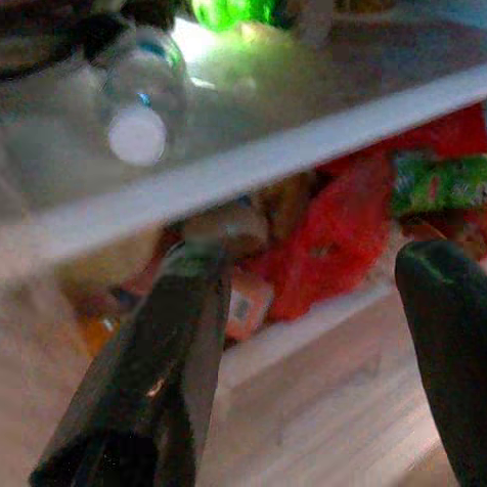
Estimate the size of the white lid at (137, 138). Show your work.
True size ≈ 3.2 cm
Opposite edges: (137, 105), (137, 165)
Apparent size = 165 − 105 = 60 px
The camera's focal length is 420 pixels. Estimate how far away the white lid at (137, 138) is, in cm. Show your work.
Depth = focal length × true size / apparent size = 420 × 3.2 / 60 = 22.4 cm
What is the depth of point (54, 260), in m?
0.195
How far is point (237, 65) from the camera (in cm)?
38.4
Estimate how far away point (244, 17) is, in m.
0.438
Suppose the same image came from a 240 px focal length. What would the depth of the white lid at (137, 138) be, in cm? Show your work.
Depth = focal length × true size / apparent size = 240 × 3.2 / 60 = 12.8 cm
